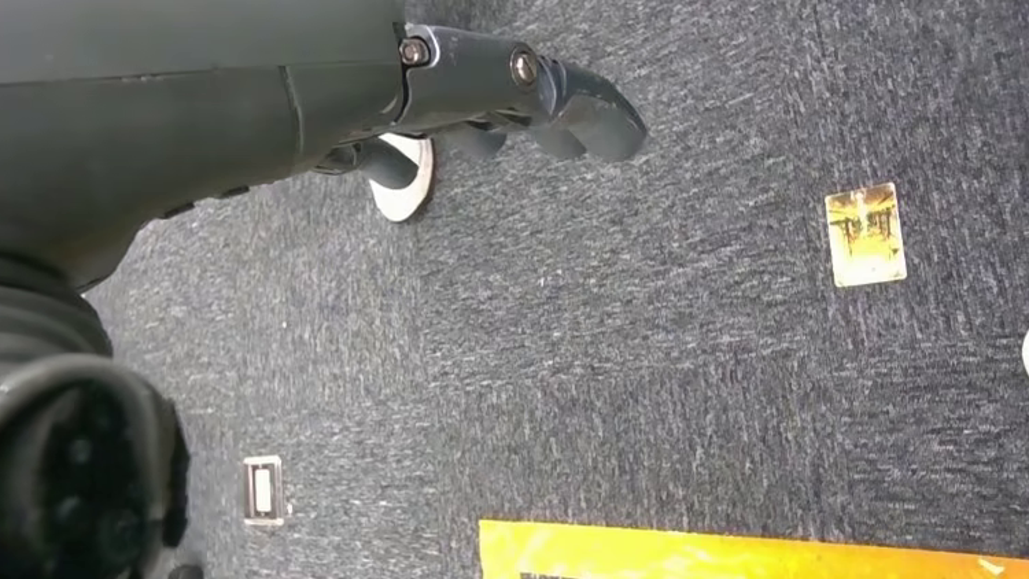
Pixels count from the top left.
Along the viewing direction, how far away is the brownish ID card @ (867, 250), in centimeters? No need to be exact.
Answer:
Estimated at 52 cm.
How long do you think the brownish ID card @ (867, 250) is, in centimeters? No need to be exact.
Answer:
It's 9 cm long.
